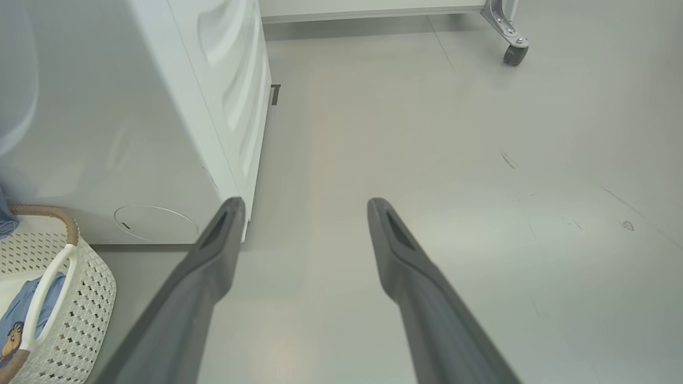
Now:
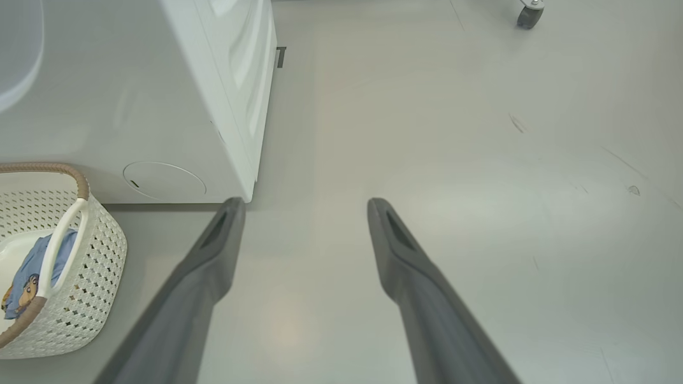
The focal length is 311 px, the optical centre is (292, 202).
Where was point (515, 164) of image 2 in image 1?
[508, 200]
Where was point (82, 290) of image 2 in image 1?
[68, 339]
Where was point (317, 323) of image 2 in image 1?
[312, 371]
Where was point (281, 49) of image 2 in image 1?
[275, 87]
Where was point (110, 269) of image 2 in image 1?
[98, 315]
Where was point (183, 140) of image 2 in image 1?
[175, 184]
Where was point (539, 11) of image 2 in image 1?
[524, 49]
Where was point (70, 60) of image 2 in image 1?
[62, 111]
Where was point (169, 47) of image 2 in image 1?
[161, 99]
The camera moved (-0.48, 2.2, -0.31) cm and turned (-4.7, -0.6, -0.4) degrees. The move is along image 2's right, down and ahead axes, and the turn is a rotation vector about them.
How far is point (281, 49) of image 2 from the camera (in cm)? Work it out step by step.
In image 1: (275, 87)
Lens distortion: small
With the camera's turn undone = (275, 87) rotated by (4.7, 0.6, 0.4) degrees = (279, 57)
Disparity in y = 57 − 49 = 8 px, too small to triangulate
Depth by eye ≈ 79.7 cm
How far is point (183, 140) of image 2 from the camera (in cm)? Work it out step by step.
In image 1: (175, 184)
Lens distortion: small
With the camera's turn undone = (175, 184) rotated by (4.7, 0.6, 0.4) degrees = (178, 158)
Disparity in y = 158 − 140 = 18 px
Pixels from centre = 158 − 202 = -44 px
Depth = (focal length × move down − pixels from centre × move ahead) / disparity = (311 × 2.2 − (-44) × (-0.31)) / 18 = (684.2 − 13.64) / 18 = 670.56 / 18 = 37.3 cm
